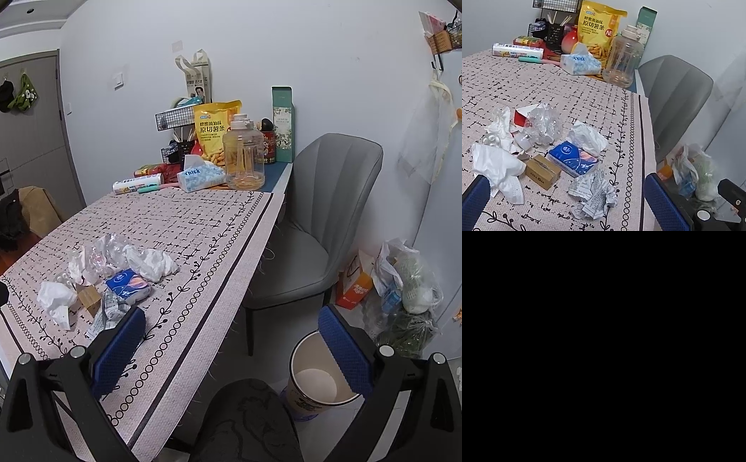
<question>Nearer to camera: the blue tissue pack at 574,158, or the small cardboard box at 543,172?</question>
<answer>the small cardboard box</answer>
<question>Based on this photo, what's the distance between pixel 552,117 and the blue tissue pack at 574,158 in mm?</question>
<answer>96 mm</answer>
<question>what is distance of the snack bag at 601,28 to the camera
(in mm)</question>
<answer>782 mm</answer>
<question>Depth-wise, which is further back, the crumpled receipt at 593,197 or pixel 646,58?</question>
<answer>pixel 646,58</answer>
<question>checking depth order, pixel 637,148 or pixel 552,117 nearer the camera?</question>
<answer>pixel 552,117</answer>
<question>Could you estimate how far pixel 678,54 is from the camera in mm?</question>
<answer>1056 mm</answer>
